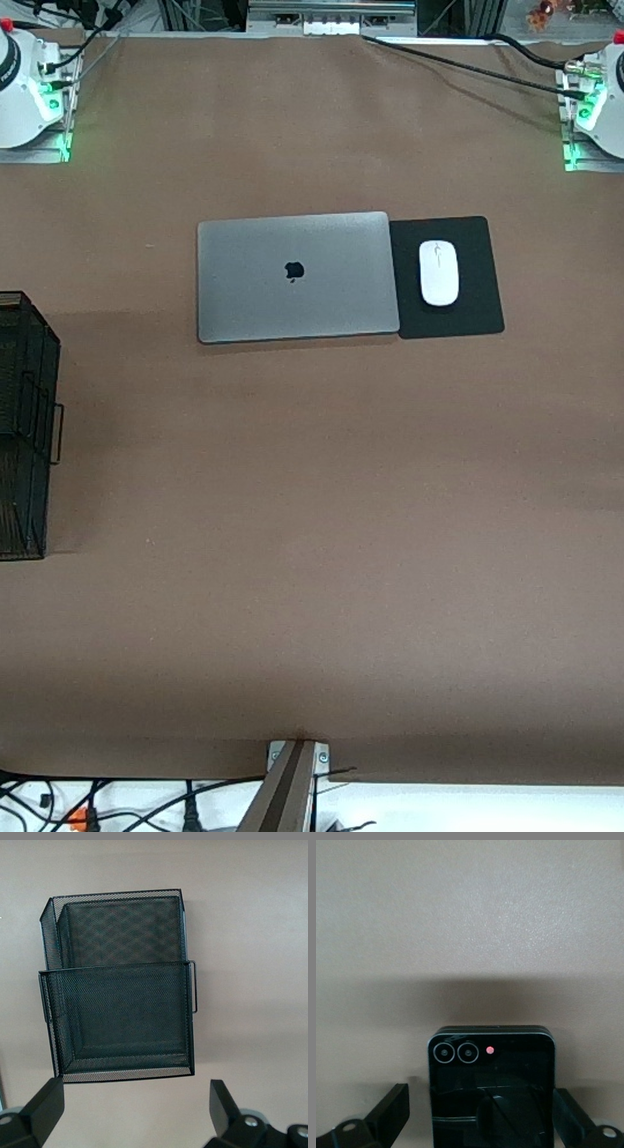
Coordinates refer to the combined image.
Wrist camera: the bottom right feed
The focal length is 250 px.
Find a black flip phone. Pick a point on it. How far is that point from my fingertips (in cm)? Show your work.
Where the fingertips would meet: pixel (482, 1091), depth: about 16.4 cm
Black flip phone: pixel (491, 1087), depth: about 13.3 cm
Forward = object depth - fingertip depth = 13.3 - 16.4 = -3.1 cm
Right of the fingertips: about 0.7 cm
Down from the fingertips: about -1.4 cm
Distance = sqrt(forward^2 + right^2 + down^2) = sqrt((-3.1)^2 + 0.7^2 + (-1.4)^2) = 3.5 cm
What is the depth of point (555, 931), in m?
0.140
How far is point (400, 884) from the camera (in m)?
0.138
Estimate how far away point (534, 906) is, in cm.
13.8
